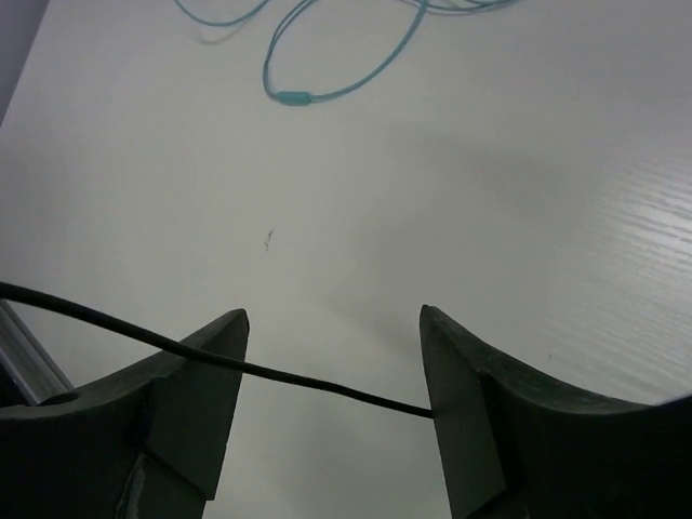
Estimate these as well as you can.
Along the camera's viewing axis, the spot at pixel 624,204 is 177 mm out.
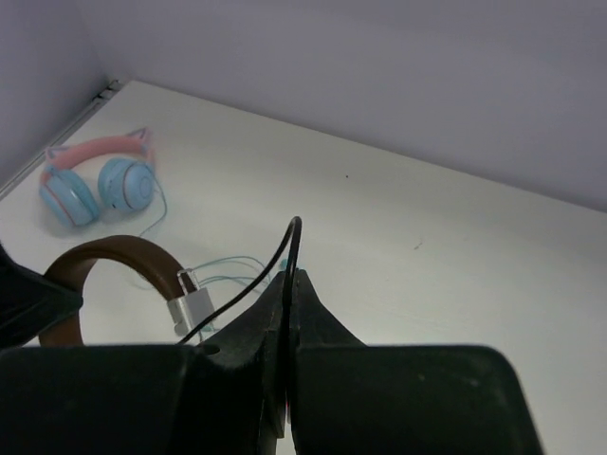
Along the camera's viewing axis, the spot at pixel 211,89 is 734 mm out.
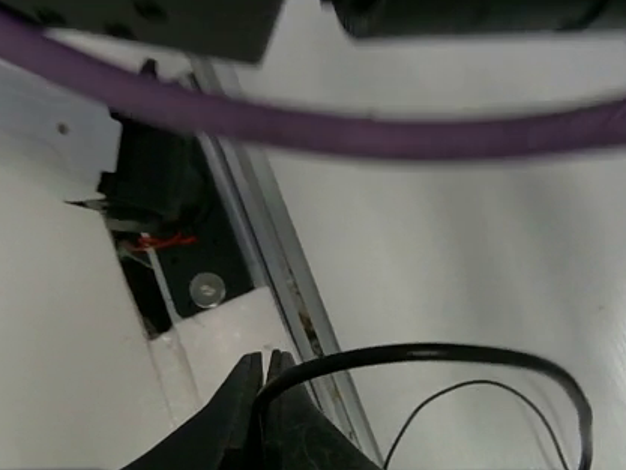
Along the camera's viewing axis, the spot at pixel 485,53 is 482 mm out.
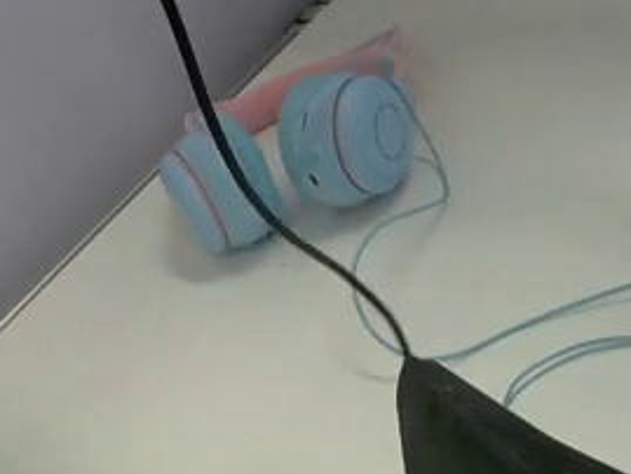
Along the camera's viewing axis, the spot at pixel 566,301 is 447 mm out.
